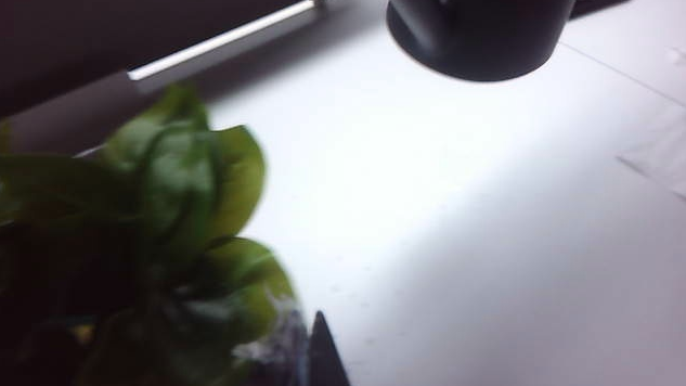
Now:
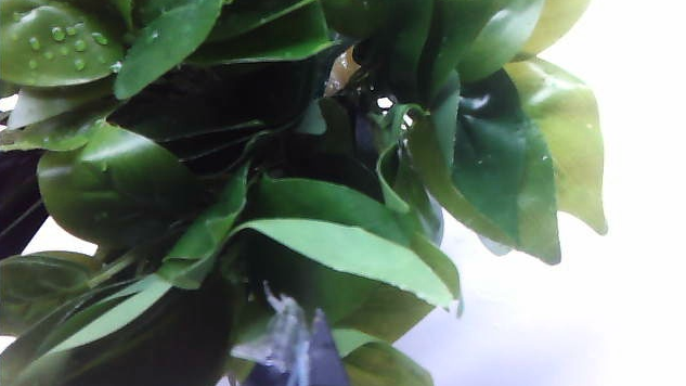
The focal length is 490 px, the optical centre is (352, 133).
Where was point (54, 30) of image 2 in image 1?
out of view
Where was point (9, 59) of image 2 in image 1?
out of view
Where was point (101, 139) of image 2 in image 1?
out of view
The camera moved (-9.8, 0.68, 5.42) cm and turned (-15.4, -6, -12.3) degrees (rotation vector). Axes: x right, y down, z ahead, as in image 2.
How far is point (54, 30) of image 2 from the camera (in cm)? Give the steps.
Match in image 1: out of view, so can't triangulate
Estimated depth ≈ 14.2 cm
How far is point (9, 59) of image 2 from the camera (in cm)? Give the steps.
Match in image 1: out of view, so can't triangulate
Estimated depth ≈ 13.8 cm
